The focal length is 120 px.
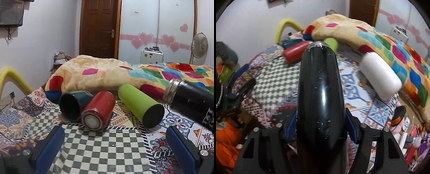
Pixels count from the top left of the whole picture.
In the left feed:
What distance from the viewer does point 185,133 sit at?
0.241 m

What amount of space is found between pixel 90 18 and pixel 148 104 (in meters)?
2.840

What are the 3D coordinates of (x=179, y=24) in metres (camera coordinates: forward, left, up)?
(1.771, -1.339, 1.206)

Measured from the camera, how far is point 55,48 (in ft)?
6.221

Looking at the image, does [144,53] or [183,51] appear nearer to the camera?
[144,53]

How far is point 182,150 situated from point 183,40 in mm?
2463

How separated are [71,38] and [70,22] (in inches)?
14.60

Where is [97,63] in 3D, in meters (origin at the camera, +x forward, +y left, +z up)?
(0.859, 0.066, 0.168)

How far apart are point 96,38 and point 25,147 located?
2.811 m

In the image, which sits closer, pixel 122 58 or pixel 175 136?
pixel 175 136

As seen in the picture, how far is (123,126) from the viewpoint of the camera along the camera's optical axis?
283mm

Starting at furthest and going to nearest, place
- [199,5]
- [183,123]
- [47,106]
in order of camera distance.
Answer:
1. [199,5]
2. [47,106]
3. [183,123]

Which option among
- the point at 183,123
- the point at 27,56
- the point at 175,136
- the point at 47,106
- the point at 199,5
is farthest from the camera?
the point at 199,5

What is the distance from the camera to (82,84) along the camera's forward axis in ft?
2.092

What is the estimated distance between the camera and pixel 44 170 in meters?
0.063

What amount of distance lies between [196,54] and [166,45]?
2.094ft

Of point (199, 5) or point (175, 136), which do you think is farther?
point (199, 5)

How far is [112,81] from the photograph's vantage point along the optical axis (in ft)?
1.976

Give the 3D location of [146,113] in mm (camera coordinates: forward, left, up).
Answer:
(253, -86, -57)

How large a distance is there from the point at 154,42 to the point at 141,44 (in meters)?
0.245

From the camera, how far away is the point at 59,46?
2.002 m

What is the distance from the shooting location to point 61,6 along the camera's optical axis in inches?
68.32

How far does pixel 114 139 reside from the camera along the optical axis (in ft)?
0.777
